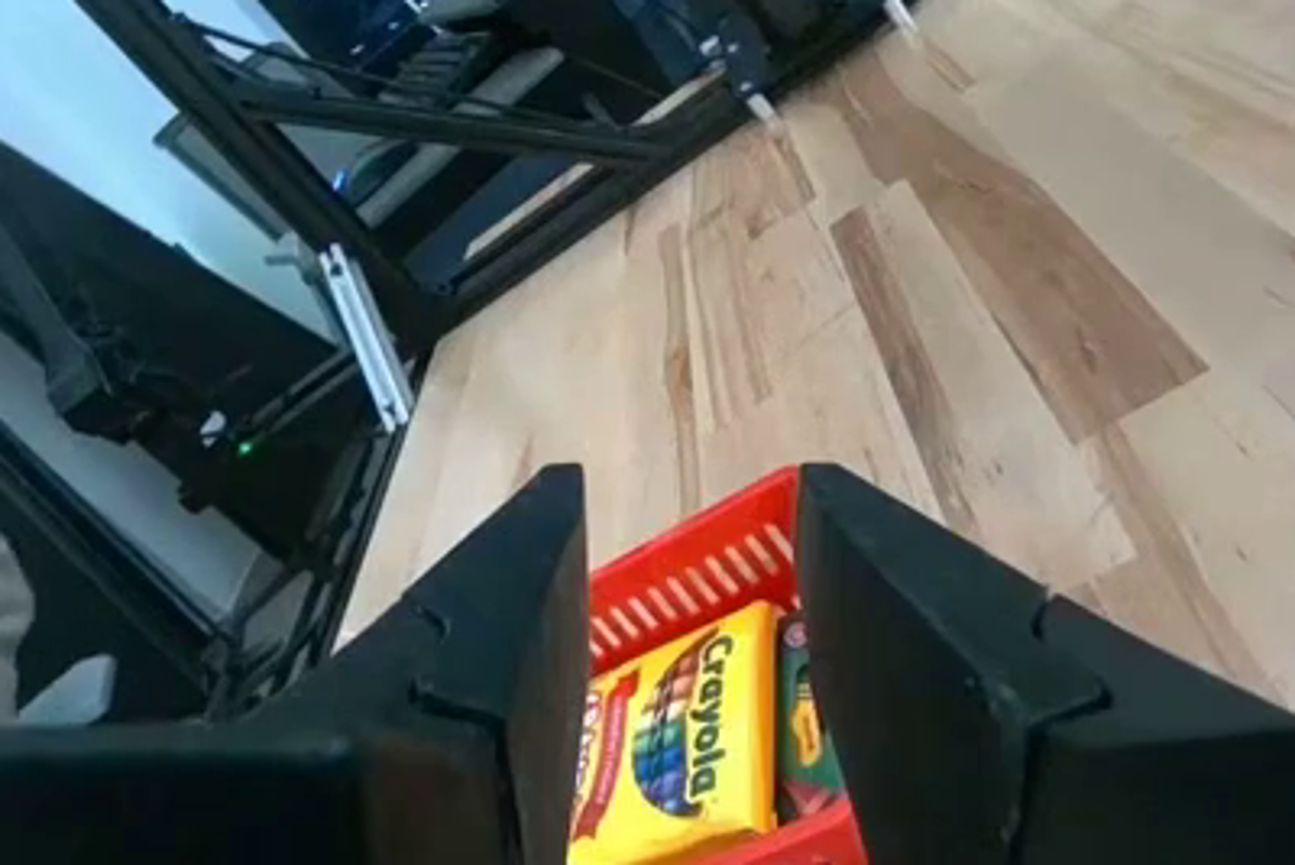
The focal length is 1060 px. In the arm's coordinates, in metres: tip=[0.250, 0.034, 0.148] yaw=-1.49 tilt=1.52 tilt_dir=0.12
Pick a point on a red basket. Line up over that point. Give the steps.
Red basket: pixel (707, 568)
Going straight down, the gripper lands: below the image
Error right in the image ≈ -0.069 m
Error up in the image ≈ 0.160 m
Image right, in the arm's axes = (cos(yaw), sin(yaw)) = (cos(-1.49), sin(-1.49)) = (0.081, -0.997)
Image up, in the arm's axes = (-sin(yaw), cos(yaw)) = (0.997, 0.081)
Move = error right * image right + error up * image up = -0.069 * (0.081, -0.997) + 0.160 * (0.997, 0.081) = (0.154, 0.082) m
Goal = tip + move = (0.250, 0.034) + (0.154, 0.082) = (0.404, 0.116) m
Length of the move = sqrt(0.154^2 + 0.082^2) = 0.174 m
Lined up before moving (within 0.02 m)? 0.174 >= 0.02, so no
